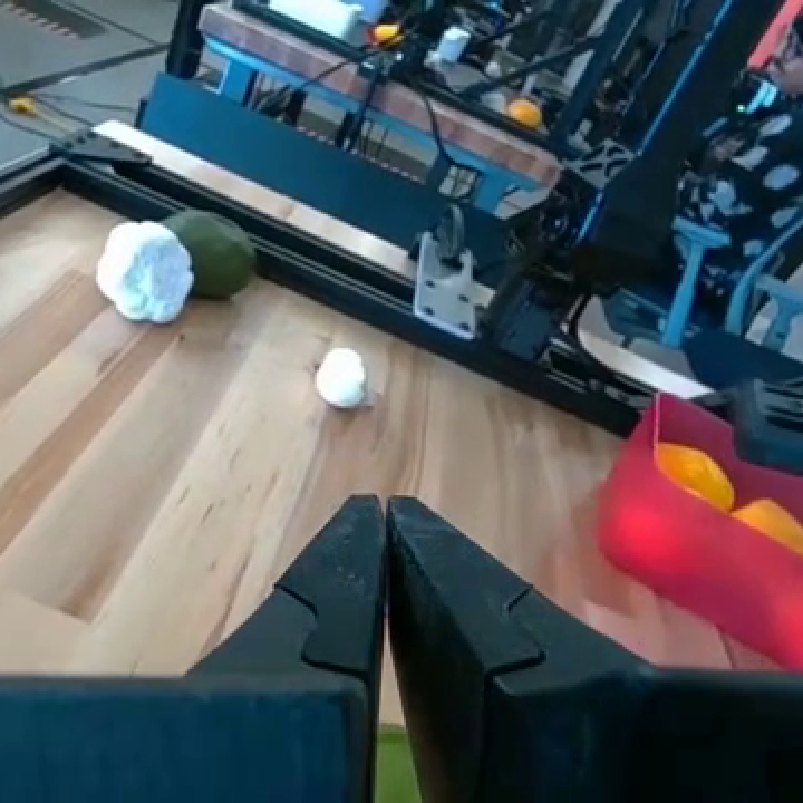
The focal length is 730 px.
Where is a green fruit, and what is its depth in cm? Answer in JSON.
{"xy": [217, 244], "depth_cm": 46.6}
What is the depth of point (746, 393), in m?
0.348
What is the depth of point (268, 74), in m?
1.481
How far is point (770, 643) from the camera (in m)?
0.402
